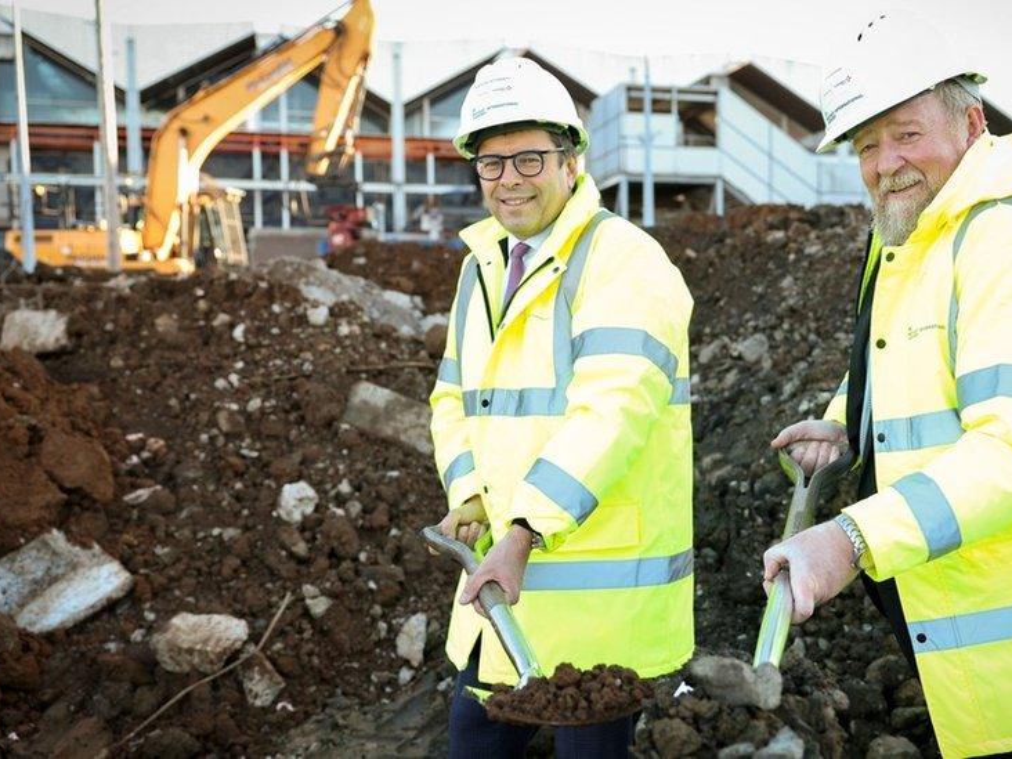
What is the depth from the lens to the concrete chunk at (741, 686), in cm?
231.4
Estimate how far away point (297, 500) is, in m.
5.562
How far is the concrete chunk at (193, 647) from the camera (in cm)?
468.8
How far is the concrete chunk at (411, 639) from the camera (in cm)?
491.0
